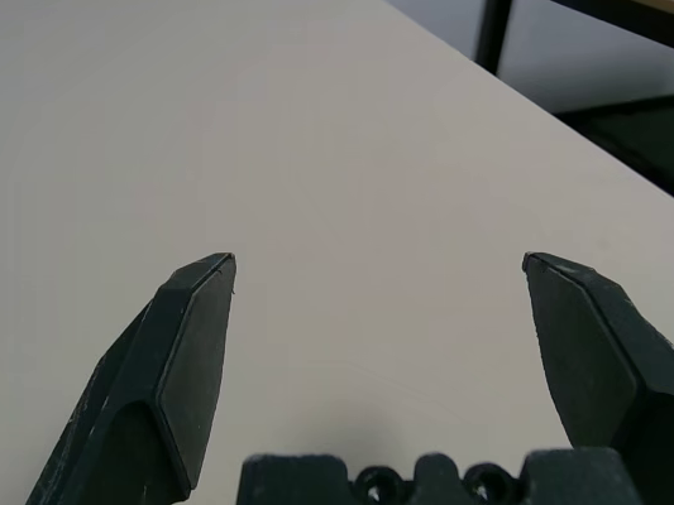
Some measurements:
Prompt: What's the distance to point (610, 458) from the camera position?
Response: 6.1 centimeters.

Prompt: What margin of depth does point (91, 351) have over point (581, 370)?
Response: 12.1 centimeters.

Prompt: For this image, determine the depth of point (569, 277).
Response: 10.2 centimeters.

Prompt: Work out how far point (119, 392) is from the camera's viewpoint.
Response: 7.7 centimeters.

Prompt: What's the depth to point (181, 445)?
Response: 8.5 centimeters.

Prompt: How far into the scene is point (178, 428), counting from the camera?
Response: 8.4 centimeters.

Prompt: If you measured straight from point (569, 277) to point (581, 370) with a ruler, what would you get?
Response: 1.9 centimeters.

